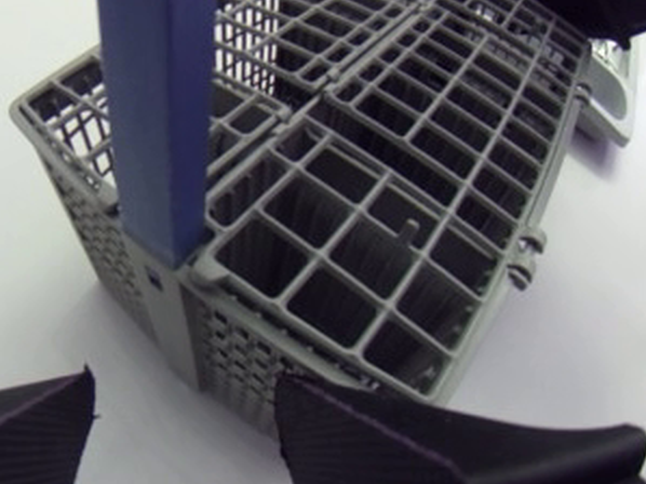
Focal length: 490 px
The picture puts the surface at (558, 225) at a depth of 30.0 centimetres.
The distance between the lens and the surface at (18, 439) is 5.8 centimetres.
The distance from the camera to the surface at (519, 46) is 19.3 centimetres.
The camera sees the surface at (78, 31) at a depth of 33.3 centimetres.
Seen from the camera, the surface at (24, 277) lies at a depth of 21.7 centimetres.
